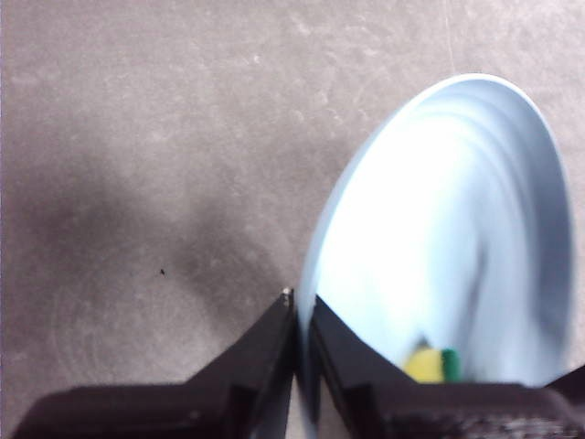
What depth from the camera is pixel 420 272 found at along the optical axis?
18.3cm

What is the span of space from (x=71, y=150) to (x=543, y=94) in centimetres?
57.7

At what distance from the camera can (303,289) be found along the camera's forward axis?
0.119 metres

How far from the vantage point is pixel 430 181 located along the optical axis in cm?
18.1

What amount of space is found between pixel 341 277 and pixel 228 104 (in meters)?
0.253

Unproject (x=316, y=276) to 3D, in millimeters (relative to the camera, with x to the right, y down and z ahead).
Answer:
(5, 16, 116)

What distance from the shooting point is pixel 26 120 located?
28.7cm

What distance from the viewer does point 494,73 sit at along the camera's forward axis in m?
0.541

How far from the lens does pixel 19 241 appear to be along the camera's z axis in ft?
0.839

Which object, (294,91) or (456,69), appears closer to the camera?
(294,91)

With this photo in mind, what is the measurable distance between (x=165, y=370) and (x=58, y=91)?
0.705 ft

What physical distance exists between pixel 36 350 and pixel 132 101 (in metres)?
0.189

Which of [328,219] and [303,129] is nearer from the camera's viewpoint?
[328,219]

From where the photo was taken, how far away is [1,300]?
0.788 ft

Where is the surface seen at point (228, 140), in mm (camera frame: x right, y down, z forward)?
(-59, -66, 344)

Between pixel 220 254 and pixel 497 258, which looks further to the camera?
pixel 220 254

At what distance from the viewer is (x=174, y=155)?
1.046 ft

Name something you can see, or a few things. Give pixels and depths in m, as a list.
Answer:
- sponge (431, 365): 0.180 m
- pale plate (457, 230): 0.195 m
